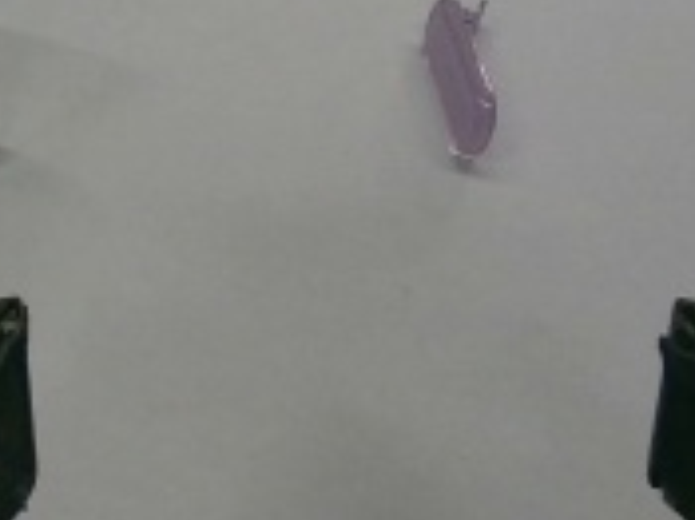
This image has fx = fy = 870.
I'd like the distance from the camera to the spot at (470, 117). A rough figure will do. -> I'd estimate 18 centimetres.
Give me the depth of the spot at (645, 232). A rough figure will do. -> It's 17 centimetres away.
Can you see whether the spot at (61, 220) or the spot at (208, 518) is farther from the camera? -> I'd go with the spot at (61, 220).
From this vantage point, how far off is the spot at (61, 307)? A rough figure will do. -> Maybe 16 centimetres.
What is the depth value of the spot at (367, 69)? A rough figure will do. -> 21 centimetres.
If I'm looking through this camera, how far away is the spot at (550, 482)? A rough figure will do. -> It's 14 centimetres away.
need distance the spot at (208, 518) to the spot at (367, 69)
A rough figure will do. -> Around 12 centimetres, point to point.
